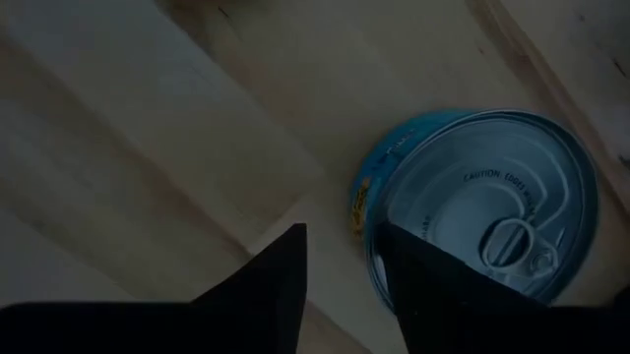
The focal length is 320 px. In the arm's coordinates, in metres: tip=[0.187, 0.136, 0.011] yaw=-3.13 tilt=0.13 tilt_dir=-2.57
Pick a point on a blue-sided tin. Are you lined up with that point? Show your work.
Blue-sided tin: at (492, 212)
Where the gripper would land: (339, 212)
Offset right in the picture ~ 0.048 m
Offset up in the picture ~ 0.007 m
Picture right, in the arm's axes = (cos(yaw), sin(yaw)) = (cos(-3.13), sin(-3.13)) = (-1.000, -0.012)
Picture up, in the arm's axes = (-sin(yaw), cos(yaw)) = (0.012, -1.000)
Move = offset right * picture right + offset up * picture up = 0.048 * (-1.000, -0.012) + 0.007 * (0.012, -1.000) = (-0.048, -0.008) m
Goal = tip + move = (0.187, 0.136) + (-0.048, -0.008) = (0.139, 0.128) m
Distance to move = sqrt((-0.048)**2 + (-0.008)**2) = 0.049 m
Lined up (within 0.02 m)? 0.049 >= 0.02, so no
